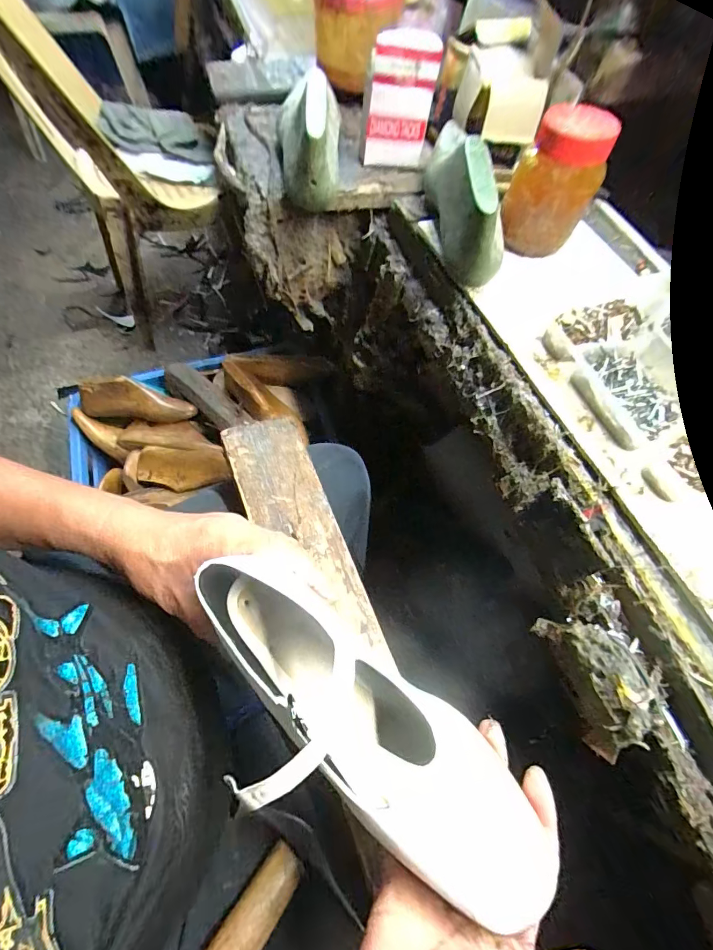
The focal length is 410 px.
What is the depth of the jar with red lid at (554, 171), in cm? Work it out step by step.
Opposite edges: (595, 106), (517, 255)
Physical span ≈ 17.1 cm
Apparent span = sqrt((595 - 517)^2 + (255 - 106)^2) = 168 px
Distance from the camera = focal length * physical span / apparent span = 410 * 17.1 / 168 = 41.7 cm
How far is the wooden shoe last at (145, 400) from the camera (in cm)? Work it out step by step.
Opposite edges: (80, 402), (196, 408)
Physical span ≈ 23.2 cm
Apparent span = sqrt((196 - 80)^2 + (408 - 402)^2) = 116 px
Distance from the camera = focal length * physical span / apparent span = 410 * 23.2 / 116 = 82.0 cm
